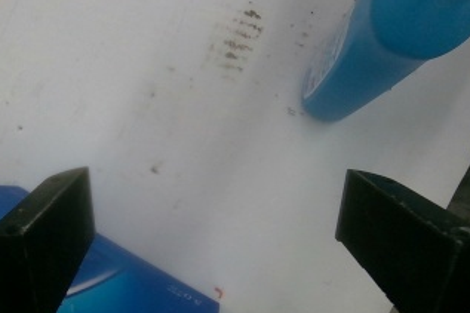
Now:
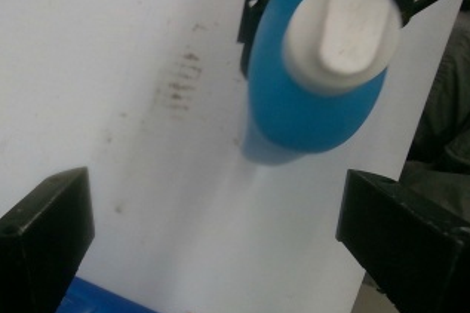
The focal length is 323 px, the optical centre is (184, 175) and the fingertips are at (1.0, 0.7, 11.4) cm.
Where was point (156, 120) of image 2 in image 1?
[206, 79]
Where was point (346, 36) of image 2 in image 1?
out of view
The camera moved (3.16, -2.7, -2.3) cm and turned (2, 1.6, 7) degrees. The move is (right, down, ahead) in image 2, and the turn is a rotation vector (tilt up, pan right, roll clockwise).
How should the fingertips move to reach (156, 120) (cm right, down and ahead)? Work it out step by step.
In image 1: (206, 79)
Lens distortion: small
Without the rotation = (206, 79) rotated by (-2, -1.6, -7) degrees = (186, 90)
Shift in x = 186 - 156 = 30 px
Pixels from centre = 186 - 184 = 2 px
Depth = (focal length × move right - pixels from centre × move ahead) / shift = (323 × 3.16 - 2 × (-2.3)) / 30 = (1020.68 - (-4.6)) / 30 = 1025.28 / 30 = 34.2 cm
Right of the camera = (x - centre x) × depth / focal length = (156 - 184) × 34.2 / 323 = -3.0 cm
Down from the camera = (y - centre y) × depth / focal length = (120 - 175) × 34.2 / 323 = -5.8 cm
Offset = (right, down, depth) - fingertips = (-3.0, -5.8, 34.2) - (1.0, 0.7, 11.4) = (-4.0, -6.5, 22.8) cm
Between the fingers? no
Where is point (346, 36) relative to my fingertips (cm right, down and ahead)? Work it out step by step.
In image 1: out of view, so can't triangulate
Depth ≈ 10.0 cm
Right of the camera = (x - centre x) × depth / focal length = (346 - 184) × 10.0 / 323 = 5.0 cm
Down from the camera = (y - centre y) × depth / focal length = (36 - 175) × 10.0 / 323 = -4.3 cm
Offset = (right, down, depth) - fingertips = (5.0, -4.3, 10.0) - (1.0, 0.7, 11.4) = (4.0, -5.0, -1.4) cm
Between the fingers? no
